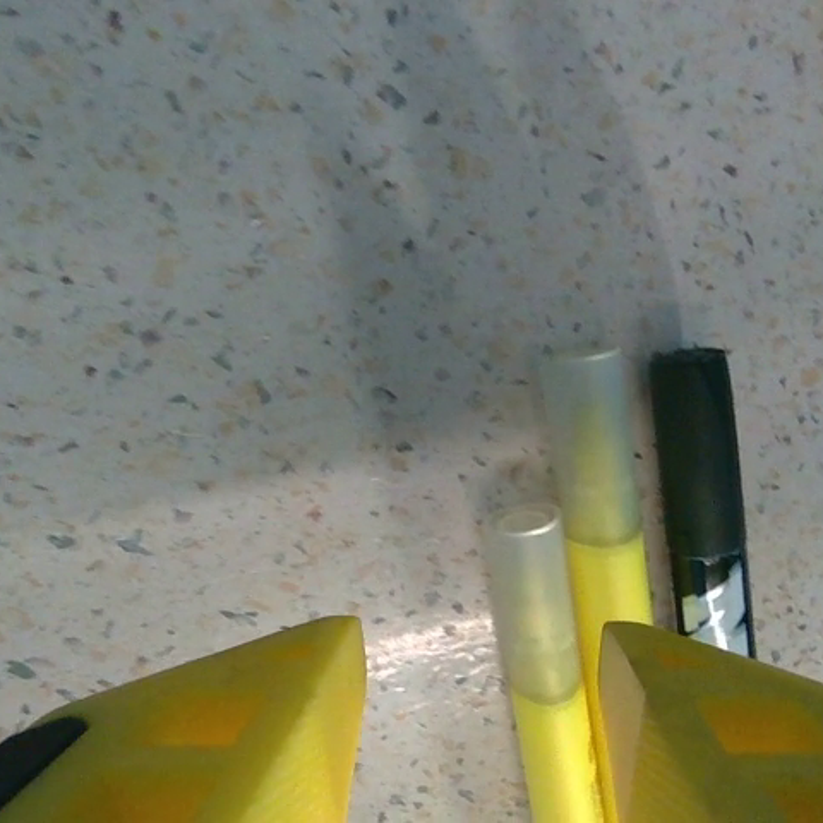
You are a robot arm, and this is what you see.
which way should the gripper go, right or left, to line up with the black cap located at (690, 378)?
Right

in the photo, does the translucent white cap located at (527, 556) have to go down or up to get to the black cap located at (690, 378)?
Up

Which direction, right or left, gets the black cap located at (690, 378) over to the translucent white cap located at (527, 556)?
Left

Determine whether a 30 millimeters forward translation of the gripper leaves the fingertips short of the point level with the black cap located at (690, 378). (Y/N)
Y

